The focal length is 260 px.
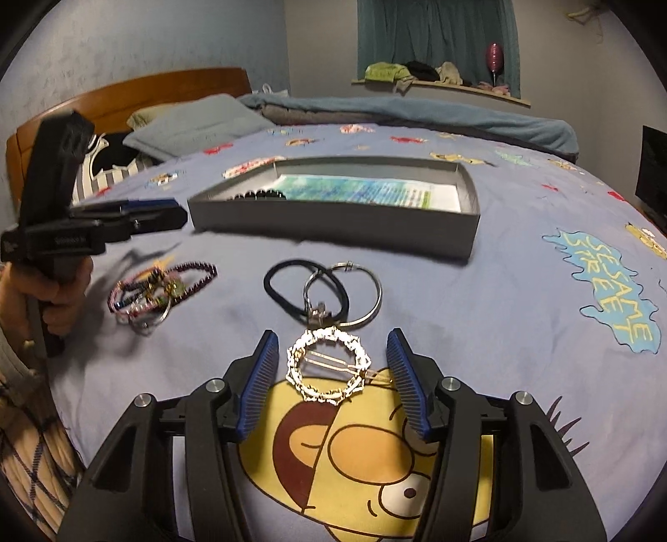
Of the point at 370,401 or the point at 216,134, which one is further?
the point at 216,134

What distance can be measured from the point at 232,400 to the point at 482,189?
365 mm

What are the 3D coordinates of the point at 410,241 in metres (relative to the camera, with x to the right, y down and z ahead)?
(0.058, -0.024, 0.178)

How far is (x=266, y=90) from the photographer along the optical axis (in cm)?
176.4

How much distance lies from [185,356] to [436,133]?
107.5 cm

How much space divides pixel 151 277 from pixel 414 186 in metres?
0.32

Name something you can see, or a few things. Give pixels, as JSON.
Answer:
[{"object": "silver bangle", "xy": [346, 294]}, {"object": "ring-shaped hair clip", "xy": [328, 364]}]

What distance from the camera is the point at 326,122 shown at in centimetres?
111.2

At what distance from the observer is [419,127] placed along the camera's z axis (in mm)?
979

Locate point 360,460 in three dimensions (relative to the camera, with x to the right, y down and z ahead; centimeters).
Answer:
(1.2, 7.7, 8.5)

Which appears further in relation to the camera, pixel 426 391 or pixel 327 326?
pixel 327 326

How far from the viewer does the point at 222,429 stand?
2.39 inches

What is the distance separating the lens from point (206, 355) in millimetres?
127

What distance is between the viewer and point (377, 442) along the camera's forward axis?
9.0 cm

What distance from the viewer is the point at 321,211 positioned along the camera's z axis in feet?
0.63

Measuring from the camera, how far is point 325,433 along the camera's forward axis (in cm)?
9.6

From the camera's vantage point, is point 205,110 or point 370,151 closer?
point 370,151

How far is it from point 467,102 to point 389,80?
70.4 cm
